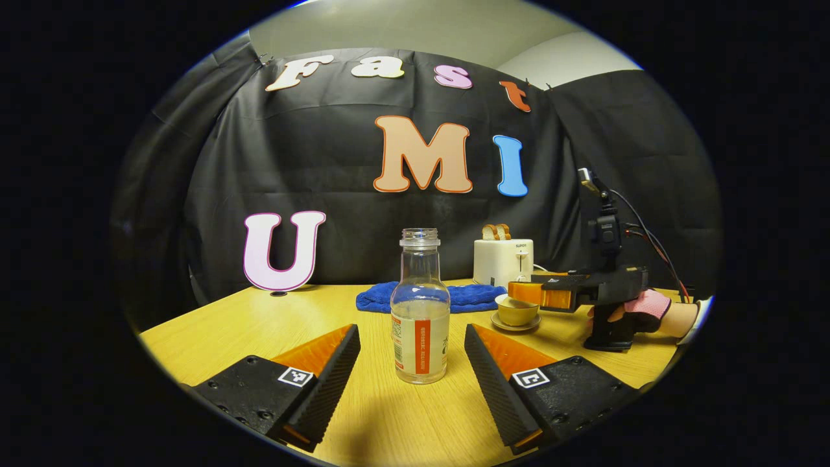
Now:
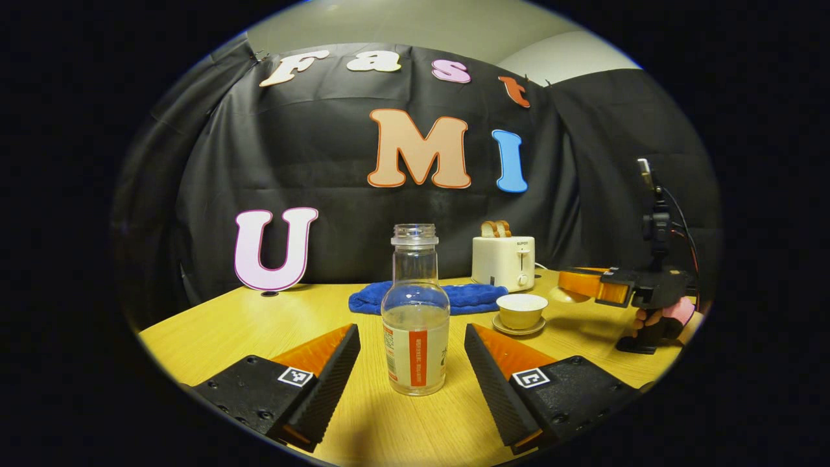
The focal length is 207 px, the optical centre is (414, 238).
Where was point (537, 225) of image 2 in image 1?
[537, 228]
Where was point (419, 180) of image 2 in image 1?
[422, 185]
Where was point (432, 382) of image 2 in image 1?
[435, 370]
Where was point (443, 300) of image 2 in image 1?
[445, 296]
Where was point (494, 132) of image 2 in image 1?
[495, 137]
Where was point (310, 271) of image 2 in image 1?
[318, 272]
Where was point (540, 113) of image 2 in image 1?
[541, 117]
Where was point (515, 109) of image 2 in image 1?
[516, 114]
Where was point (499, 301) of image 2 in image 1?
[498, 299]
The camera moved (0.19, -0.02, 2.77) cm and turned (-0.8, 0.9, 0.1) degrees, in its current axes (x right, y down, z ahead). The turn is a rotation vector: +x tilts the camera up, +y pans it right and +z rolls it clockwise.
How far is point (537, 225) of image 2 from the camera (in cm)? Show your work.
In image 1: (537, 228)
Lens distortion: too large to triangulate
Depth by eye ≈ 73.0 cm
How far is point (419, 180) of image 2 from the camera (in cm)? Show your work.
In image 1: (422, 185)
Lens distortion: too large to triangulate
Depth by eye ≈ 62.9 cm
